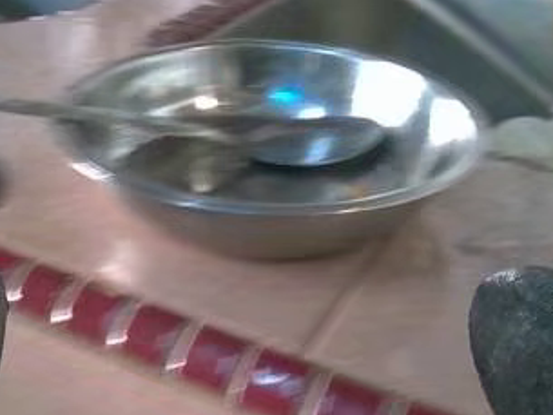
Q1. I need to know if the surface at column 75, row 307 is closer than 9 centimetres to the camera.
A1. no

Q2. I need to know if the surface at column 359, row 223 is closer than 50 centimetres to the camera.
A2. yes

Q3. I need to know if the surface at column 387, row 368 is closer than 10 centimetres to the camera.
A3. no

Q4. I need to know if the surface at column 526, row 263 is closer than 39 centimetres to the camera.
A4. yes

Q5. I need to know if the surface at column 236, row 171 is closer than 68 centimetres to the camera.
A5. yes

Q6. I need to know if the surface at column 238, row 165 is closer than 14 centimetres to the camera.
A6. no

